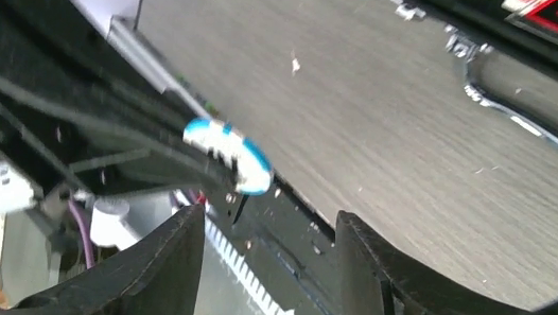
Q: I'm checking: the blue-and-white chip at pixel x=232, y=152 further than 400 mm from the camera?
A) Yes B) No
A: B
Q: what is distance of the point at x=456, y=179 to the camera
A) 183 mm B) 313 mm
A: B
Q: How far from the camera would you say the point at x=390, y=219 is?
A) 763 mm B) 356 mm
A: B
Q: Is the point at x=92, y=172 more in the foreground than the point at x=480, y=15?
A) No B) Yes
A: B
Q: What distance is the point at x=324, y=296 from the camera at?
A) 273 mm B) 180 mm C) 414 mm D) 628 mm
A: C
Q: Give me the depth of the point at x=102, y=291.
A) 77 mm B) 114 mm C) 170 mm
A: A
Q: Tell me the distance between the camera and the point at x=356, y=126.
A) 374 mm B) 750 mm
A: A
